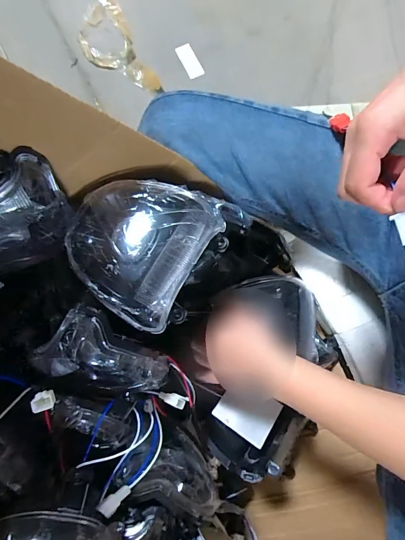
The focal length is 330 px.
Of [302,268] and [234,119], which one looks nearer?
[234,119]

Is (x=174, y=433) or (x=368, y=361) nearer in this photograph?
(x=174, y=433)

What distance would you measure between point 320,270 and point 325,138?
0.183 metres

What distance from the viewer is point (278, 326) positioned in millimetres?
398

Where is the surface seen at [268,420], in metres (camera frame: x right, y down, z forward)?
(0.083, 0.188, 0.418)

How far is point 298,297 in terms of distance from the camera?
0.425m

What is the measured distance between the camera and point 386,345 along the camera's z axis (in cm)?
45.5

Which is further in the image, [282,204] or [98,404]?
[282,204]

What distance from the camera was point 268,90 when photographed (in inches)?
37.57

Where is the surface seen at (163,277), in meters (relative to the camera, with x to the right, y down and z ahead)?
(-0.033, 0.006, 0.286)

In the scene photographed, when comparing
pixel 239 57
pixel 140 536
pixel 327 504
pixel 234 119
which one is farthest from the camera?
pixel 239 57

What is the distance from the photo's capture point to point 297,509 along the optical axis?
467 mm

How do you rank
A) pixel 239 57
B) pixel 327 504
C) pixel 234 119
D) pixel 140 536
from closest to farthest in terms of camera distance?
pixel 140 536, pixel 234 119, pixel 327 504, pixel 239 57

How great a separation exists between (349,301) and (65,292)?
370mm

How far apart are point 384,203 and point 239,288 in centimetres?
23.7

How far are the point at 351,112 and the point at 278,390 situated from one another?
0.605 metres

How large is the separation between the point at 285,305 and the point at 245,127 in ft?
0.700

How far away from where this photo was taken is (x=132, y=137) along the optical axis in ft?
0.986

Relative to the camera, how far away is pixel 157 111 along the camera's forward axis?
0.375 meters

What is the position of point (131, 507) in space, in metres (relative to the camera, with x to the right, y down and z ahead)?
(-0.062, 0.209, 0.295)

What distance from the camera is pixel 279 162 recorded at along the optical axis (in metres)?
0.376

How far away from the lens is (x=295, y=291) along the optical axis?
428mm
